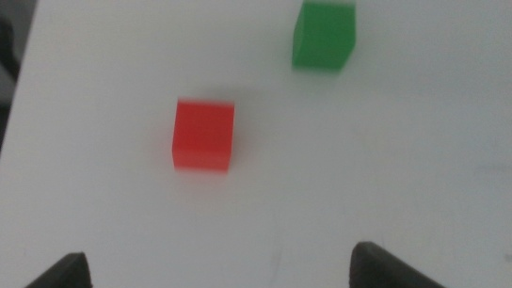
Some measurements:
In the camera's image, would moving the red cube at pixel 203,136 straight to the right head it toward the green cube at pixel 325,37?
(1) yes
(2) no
1
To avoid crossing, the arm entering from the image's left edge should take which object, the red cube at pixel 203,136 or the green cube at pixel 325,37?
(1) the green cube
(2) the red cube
2
